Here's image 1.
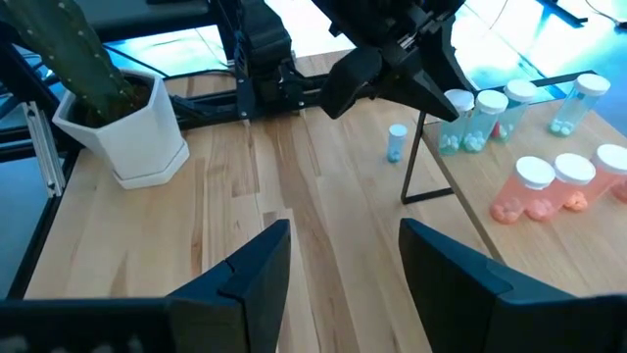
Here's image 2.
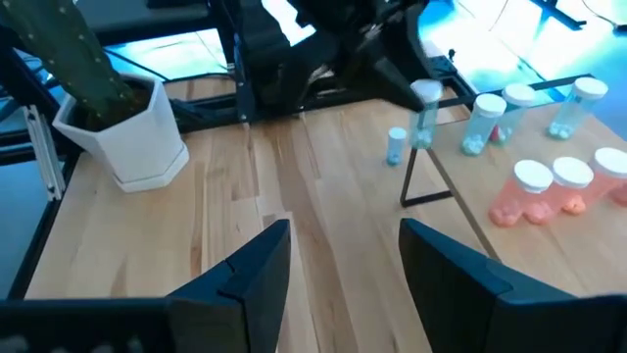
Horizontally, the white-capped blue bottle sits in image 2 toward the right.
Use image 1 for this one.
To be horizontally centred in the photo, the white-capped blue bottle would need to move left.
